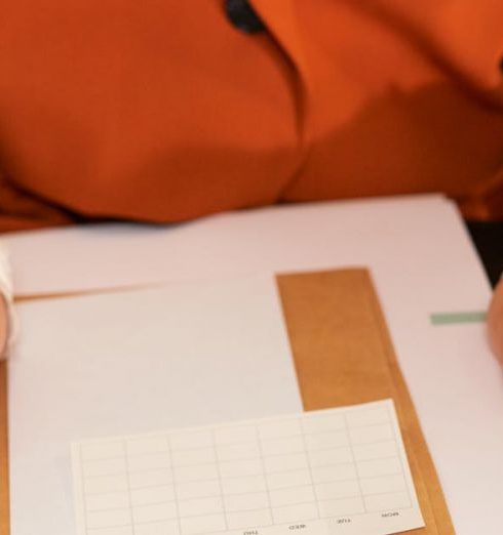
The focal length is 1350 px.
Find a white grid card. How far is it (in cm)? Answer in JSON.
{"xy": [254, 477], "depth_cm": 61.5}
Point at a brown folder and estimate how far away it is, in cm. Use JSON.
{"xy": [356, 366], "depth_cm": 65.7}
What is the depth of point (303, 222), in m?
0.713
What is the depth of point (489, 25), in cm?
69.6
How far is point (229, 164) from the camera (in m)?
0.702
